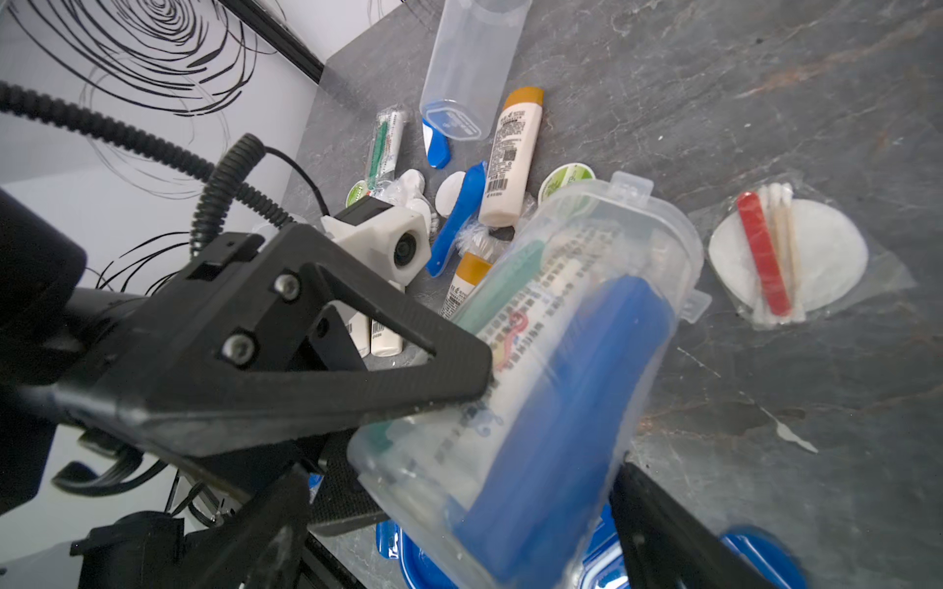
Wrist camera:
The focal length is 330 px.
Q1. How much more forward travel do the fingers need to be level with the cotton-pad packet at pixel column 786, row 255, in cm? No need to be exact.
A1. Approximately 10 cm.

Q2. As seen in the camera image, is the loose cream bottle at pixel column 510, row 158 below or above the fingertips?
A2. Above.

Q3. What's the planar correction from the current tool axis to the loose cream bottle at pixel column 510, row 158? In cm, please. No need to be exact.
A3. Right: 4 cm, up: 6 cm.

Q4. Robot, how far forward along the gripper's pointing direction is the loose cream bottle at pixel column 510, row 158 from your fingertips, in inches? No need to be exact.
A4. Approximately 9 in.

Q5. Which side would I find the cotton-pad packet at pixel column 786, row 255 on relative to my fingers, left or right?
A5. Right.

